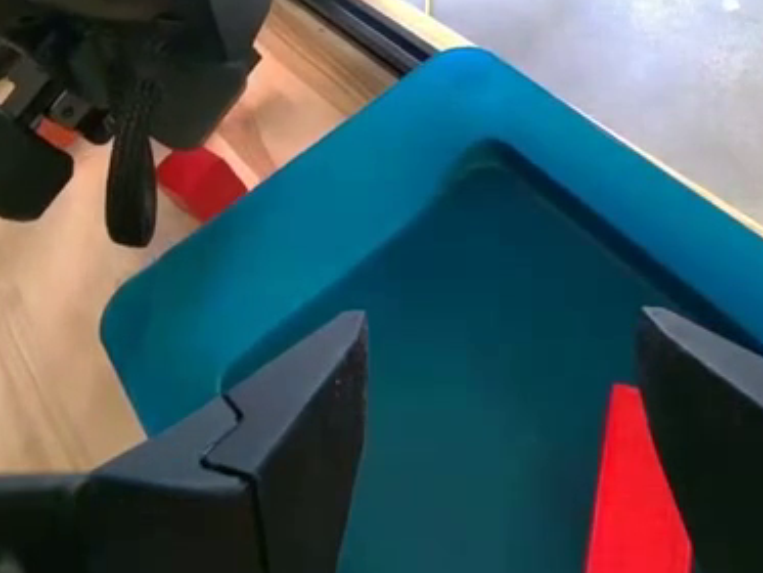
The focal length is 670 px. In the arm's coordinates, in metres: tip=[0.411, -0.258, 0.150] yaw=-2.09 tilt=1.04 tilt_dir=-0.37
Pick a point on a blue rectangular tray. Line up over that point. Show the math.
Blue rectangular tray: at (391, 242)
Where the gripper would land: (578, 545)
Gap right in the picture ≈ -0.071 m
Gap up in the picture ≈ 0.133 m
Picture right, in the arm's axes = (cos(yaw), sin(yaw)) = (cos(-2.09), sin(-2.09)) = (-0.496, -0.868)
Picture up, in the arm's axes = (-sin(yaw), cos(yaw)) = (0.868, -0.496)
Move = gap right × picture right + gap up × picture up = -0.071 × (-0.496, -0.868) + 0.133 × (0.868, -0.496) = (0.151, -0.004) m
New position = tip + move = (0.411, -0.258) + (0.151, -0.004) = (0.562, -0.262) m
Length of the move = √(0.151² + (-0.004)²) = 0.151 m
Already lined up (within 0.02 m)? 0.151 ≥ 0.02, so no
